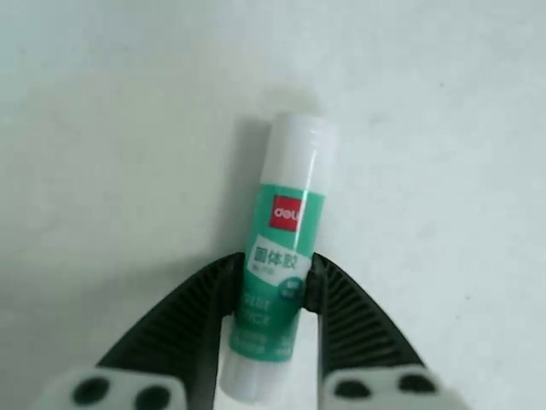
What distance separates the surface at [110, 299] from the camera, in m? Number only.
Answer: 0.144
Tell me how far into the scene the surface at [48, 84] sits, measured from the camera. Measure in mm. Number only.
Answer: 133
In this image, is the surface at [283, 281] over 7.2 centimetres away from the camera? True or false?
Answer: True
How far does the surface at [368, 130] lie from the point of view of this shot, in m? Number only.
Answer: 0.159
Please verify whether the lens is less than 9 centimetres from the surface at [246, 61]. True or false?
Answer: False
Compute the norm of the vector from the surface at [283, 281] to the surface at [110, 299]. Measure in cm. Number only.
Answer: 6.9
